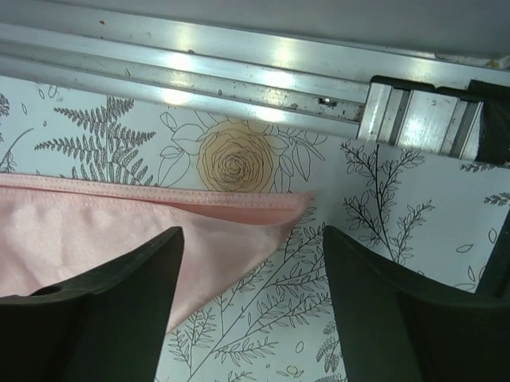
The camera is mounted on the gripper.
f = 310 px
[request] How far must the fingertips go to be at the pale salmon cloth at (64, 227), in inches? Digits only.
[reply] 4.7
